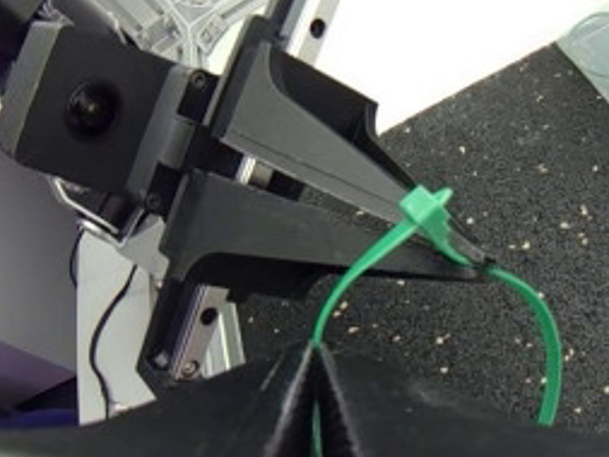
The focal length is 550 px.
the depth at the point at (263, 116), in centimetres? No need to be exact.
14 centimetres

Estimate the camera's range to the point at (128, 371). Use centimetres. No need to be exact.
52 centimetres

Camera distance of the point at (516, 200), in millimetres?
388 millimetres

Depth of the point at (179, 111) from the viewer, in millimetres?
159 millimetres

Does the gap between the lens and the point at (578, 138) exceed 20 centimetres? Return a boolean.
true

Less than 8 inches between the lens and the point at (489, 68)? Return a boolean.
false

